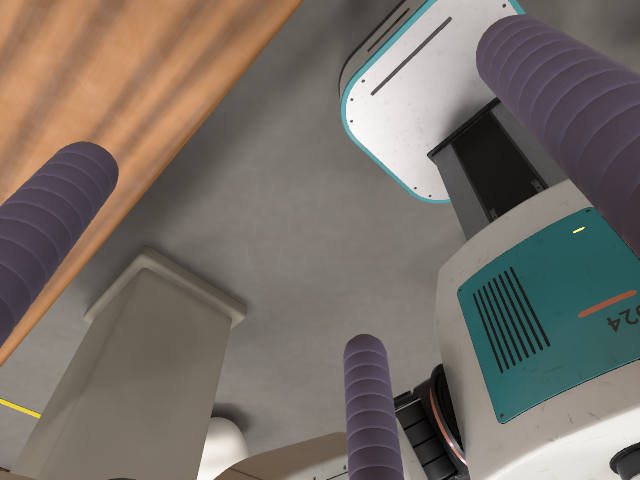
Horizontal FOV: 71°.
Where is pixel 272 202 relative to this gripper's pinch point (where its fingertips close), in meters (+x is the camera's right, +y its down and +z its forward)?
(-0.175, -0.128, 1.510)

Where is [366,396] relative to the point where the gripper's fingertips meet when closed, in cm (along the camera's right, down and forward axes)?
(1.6, 6.4, 0.9)

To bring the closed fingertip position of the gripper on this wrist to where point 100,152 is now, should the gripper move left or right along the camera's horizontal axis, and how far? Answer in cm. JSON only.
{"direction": "left", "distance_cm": 5.9}

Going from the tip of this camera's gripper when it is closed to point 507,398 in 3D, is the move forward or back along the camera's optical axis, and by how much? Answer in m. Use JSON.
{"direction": "forward", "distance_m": 0.307}

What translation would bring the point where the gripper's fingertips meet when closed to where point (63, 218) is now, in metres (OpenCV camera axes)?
(-0.057, 0.006, -0.040)

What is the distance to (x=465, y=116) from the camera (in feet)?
3.841

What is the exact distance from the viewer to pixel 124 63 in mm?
524

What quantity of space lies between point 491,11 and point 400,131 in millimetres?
341

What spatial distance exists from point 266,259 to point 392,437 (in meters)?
1.698

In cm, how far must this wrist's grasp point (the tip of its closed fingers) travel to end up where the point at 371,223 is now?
157.7

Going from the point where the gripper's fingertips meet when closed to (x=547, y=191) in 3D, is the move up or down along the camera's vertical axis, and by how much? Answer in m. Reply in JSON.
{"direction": "up", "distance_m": 0.051}

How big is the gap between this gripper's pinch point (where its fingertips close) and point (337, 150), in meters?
1.411

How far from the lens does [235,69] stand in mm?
527

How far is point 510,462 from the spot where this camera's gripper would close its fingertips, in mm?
396

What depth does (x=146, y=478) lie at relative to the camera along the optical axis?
1287mm

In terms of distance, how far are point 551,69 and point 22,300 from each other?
0.105 metres

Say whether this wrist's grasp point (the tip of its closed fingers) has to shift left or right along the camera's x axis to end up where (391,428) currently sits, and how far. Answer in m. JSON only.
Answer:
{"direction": "right", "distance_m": 0.024}

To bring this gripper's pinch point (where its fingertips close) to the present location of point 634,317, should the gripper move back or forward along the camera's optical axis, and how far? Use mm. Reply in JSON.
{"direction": "forward", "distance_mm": 258}

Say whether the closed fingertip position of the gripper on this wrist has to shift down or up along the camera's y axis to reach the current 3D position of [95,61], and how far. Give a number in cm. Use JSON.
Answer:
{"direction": "up", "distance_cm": 19.9}

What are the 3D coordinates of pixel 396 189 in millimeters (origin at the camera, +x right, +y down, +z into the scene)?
(277, -183, 1610)
